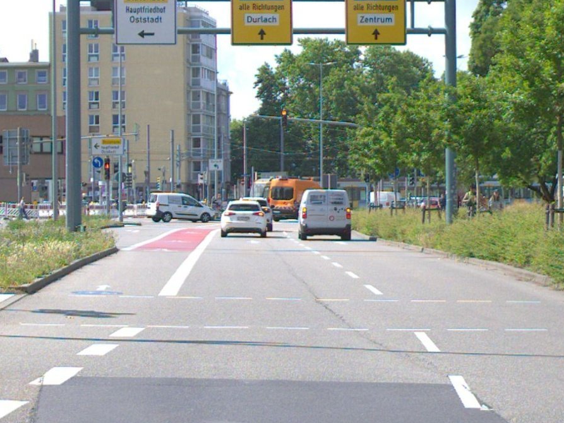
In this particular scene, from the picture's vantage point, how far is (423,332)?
2338 cm

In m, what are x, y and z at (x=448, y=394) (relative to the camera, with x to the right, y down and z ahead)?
(1.24, 1.35, 16.07)

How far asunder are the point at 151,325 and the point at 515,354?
4.89 metres

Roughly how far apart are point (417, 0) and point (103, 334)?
40.3 m

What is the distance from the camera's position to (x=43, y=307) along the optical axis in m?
26.7

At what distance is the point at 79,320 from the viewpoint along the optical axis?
80.5ft

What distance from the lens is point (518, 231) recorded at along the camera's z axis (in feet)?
144

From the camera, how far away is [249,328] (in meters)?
23.7

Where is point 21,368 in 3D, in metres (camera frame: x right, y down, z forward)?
(-2.15, 1.29, 17.87)

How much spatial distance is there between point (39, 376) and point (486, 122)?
38149 mm

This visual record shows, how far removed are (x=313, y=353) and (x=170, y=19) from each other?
4156cm

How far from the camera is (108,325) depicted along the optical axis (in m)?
23.8

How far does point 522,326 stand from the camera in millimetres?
24473

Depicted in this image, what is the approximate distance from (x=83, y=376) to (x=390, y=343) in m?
5.00

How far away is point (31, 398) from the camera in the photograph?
602 inches

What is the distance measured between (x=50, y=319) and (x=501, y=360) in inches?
266

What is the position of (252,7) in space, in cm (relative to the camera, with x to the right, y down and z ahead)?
(-81, -573, 6115)

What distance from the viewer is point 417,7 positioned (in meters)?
61.5
